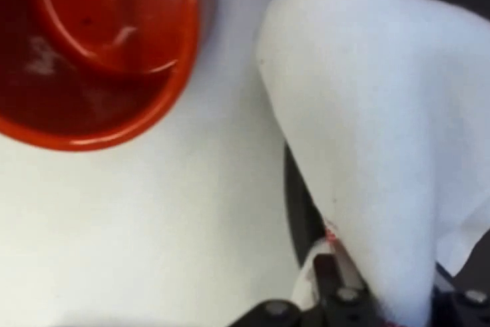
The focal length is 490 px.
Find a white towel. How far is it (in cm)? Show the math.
Position in the image: (423, 111)
Edges: (317, 205), (469, 12)
Size in pixels = √((469 − 317)² + (205 − 12)²) = 246 px
Real size ≈ 7.0 cm
Distance from the camera = focal length × real size / size in pixels = 490 × 7.0 / 246 = 13.9 cm
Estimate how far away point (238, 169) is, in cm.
24.9
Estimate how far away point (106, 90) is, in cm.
20.5
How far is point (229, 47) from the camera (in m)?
0.222
